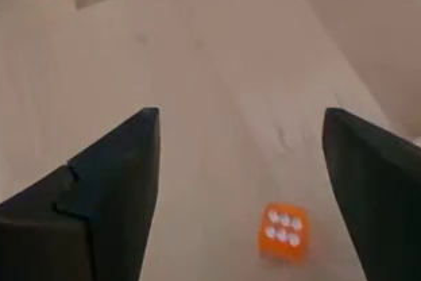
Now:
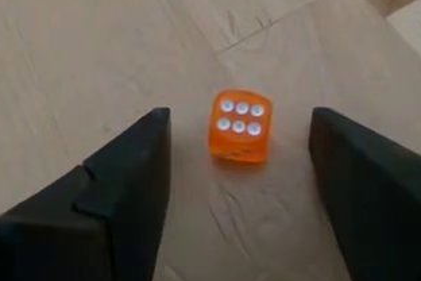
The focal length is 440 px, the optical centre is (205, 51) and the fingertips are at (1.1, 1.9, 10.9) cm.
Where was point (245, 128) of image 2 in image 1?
[287, 239]
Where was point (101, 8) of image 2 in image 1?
[177, 112]
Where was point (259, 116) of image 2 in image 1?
[298, 230]
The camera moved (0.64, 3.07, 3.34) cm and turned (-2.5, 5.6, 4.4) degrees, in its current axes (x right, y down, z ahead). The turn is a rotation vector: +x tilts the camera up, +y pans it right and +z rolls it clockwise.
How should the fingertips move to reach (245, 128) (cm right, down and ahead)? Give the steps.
Match in image 1: (287, 239)
Lens distortion: small
Corrected for the turn = (287, 239) rotated by (2.5, -5.6, -4.4) degrees = (255, 209)
Parallax in y = 209 - 128 = 81 px
Pixels from centre = 209 - 51 = 158 px
Depth = (focal length * move down - pixels from centre * move ahead) / parallax = (440 * 3.07 - 158 * 3.34) / 81 = (1350.8 - 527.72) / 81 = 823.08 / 81 = 10.2 cm
Right of the camera = (x - centre x) * depth / focal length = (245 - 205) * 10.2 / 440 = 0.9 cm
Down from the camera = (y - centre y) * depth / focal length = (128 - 51) * 10.2 / 440 = 1.8 cm
From the fingertips = (right, down, depth) - fingertips = (0.9, 1.8, 10.2) - (1.1, 1.9, 10.9) = (-0.2, -0.1, -0.7) cm
Between the fingers? yes
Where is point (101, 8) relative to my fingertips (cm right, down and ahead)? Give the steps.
Match in image 1: (177, 112)
Lens distortion: small
Corrected for the turn = (177, 112) rotated by (2.5, -5.6, -4.4) degrees = (138, 97)
Parallax in y = 97 - 8 = 89 px
Pixels from centre = 97 - 51 = 46 px
Depth = (focal length * move down - pixels from centre * move ahead) / parallax = (440 * 3.07 - 46 * 3.34) / 89 = (1350.8 - 153.64) / 89 = 1197.16 / 89 = 13.5 cm
Right of the camera = (x - centre x) * depth / focal length = (101 - 205) * 13.5 / 440 = -3.2 cm
Down from the camera = (y - centre y) * depth / focal length = (8 - 51) * 13.5 / 440 = -1.3 cm
From the fingertips = (right, down, depth) - fingertips = (-3.2, -1.3, 13.5) - (1.1, 1.9, 10.9) = (-4.3, -3.2, 2.6) cm
Between the fingers? no
